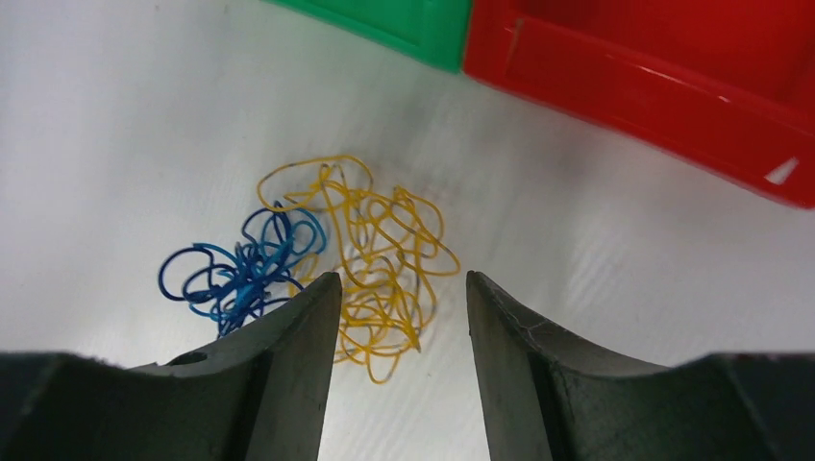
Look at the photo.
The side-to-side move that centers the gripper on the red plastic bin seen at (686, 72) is 8.3 cm right.
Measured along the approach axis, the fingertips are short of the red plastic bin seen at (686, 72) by 3.0 cm.
